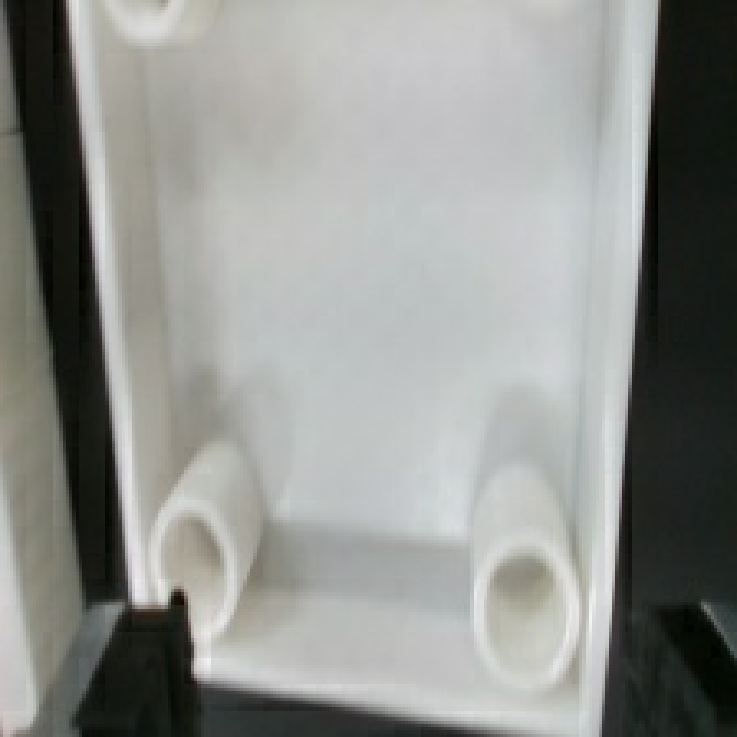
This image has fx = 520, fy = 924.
what depth is the surface at column 27, row 179 at
Reply in plain English.
20.0 cm.
Of the surface at column 356, row 570 and the surface at column 679, row 238, which lies nearer to the camera? Reply in plain English.
The surface at column 679, row 238 sits closer.
Tell me the distance between the surface at column 679, row 238 and the surface at column 139, row 399. Reply in plain English.
About 18.2 cm.
